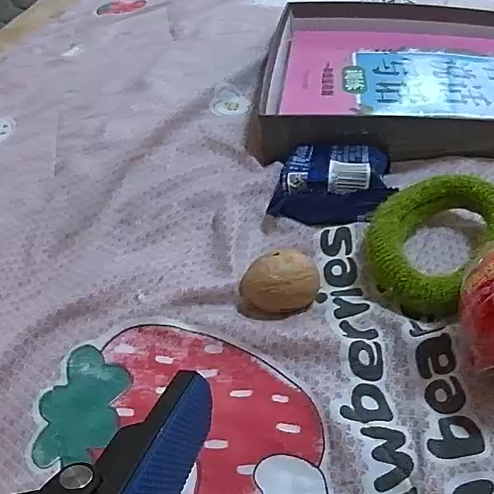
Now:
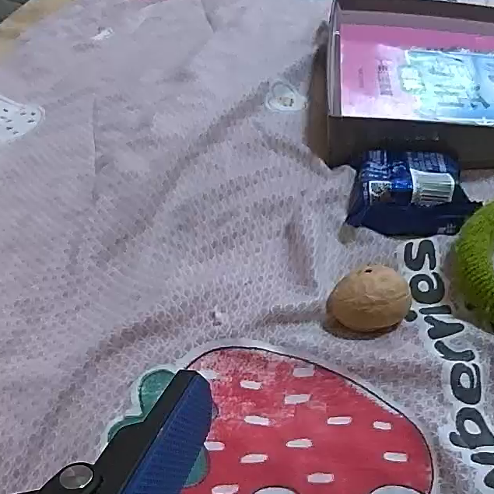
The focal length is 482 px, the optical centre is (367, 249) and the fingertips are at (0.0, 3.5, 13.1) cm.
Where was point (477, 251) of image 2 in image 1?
[383, 233]
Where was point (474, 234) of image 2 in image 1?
[382, 218]
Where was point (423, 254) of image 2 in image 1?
[339, 240]
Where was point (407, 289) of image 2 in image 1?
[317, 272]
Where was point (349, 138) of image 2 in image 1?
[283, 135]
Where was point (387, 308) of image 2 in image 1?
[291, 288]
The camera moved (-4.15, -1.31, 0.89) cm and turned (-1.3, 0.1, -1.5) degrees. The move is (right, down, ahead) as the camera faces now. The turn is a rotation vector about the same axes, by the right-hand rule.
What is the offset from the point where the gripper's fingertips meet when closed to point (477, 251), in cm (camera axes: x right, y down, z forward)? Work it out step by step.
Same point in image 1: (383, 233)
Lens distortion: small
Without the rotation = (383, 233) rotated by (1.3, -0.1, 1.5) degrees = (383, 222)
Disparity in x = 383 − 477 = -94 px
Pixels from centre = 383 − 367 = 16 px
Depth = (focal length × move right − pixels from centre × move ahead) / disparity = (482 × (-4.15) − 16 × 0.89) / (-94) = (-2000.3 − 14.24) / (-94) = -2014.54 / (-94) = 21.4 cm
Right of the camera = (x − centre x) × depth / focal length = (477 − 367) × 21.4 / 482 = 4.9 cm
Down from the camera = (y − centre y) × depth / focal length = (251 − 249) × 21.4 / 482 = 0.1 cm
Offset = (right, down, depth) − fingertips = (4.9, 0.1, 21.4) − (0.0, 3.5, 13.1) = (4.9, -3.4, 8.3) cm
Between the fingers? no
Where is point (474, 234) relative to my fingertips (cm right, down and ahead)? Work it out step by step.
Same point in image 1: (382, 218)
Lens distortion: small
Without the rotation = (382, 218) rotated by (1.3, -0.1, 1.5) degrees = (382, 207)
Disparity in x = 382 − 474 = -92 px
Pixels from centre = 382 − 367 = 15 px
Depth = (focal length × move right − pixels from centre × move ahead) / disparity = (482 × (-4.15) − 15 × 0.89) / (-92) = (-2000.3 − 13.35) / (-92) = -2013.65 / (-92) = 21.9 cm
Right of the camera = (x − centre x) × depth / focal length = (474 − 367) × 21.9 / 482 = 4.9 cm
Down from the camera = (y − centre y) × depth / focal length = (234 − 249) × 21.9 / 482 = -0.7 cm
Offset = (right, down, depth) − fingertips = (4.9, -0.7, 21.9) − (0.0, 3.5, 13.1) = (4.9, -4.2, 8.8) cm
Between the fingers? no
